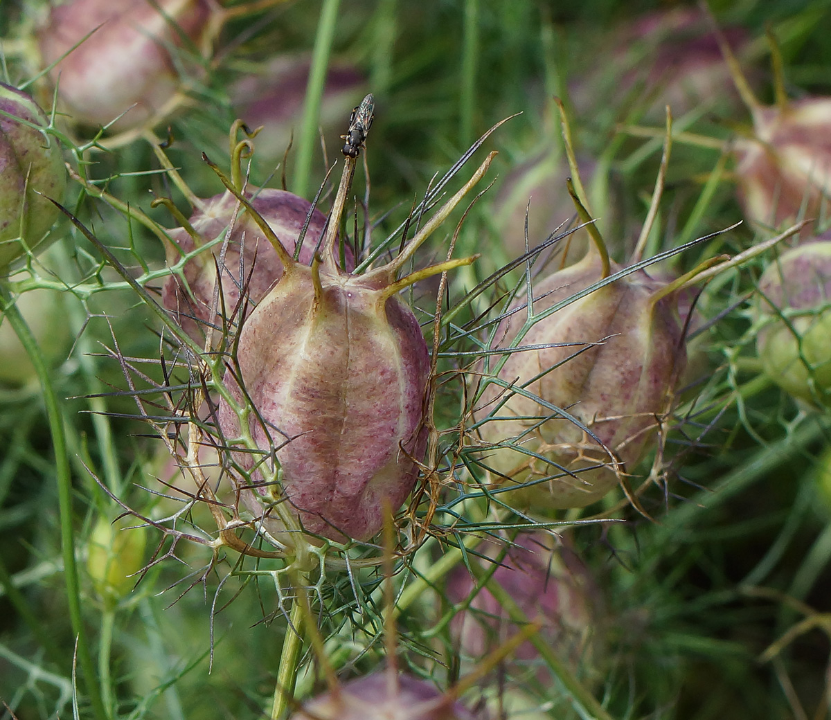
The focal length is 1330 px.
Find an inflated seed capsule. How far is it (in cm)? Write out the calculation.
Location: (331, 391)
Endpoints: (287, 541), (364, 136)
Size in pixels = √((364 − 287)² + (541 − 136)²) = 412 px
True size ≈ 3.8 cm
Depth = focal length × true size ÷ size in pixels = 1330 × 3.8 ÷ 412 = 12.3 cm
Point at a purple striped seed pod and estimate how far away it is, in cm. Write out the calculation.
Location: (584, 382)
Endpoints: (522, 504), (641, 270)
Size in pixels = √((641 − 522)² + (504 − 270)²) = 263 px
True size ≈ 2.8 cm
Depth = focal length × true size ÷ size in pixels = 1330 × 2.8 ÷ 263 = 14.2 cm
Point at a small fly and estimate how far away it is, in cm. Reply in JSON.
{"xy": [359, 127], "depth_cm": 12.6}
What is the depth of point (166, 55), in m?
0.197
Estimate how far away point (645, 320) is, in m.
0.142
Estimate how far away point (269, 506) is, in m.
0.126
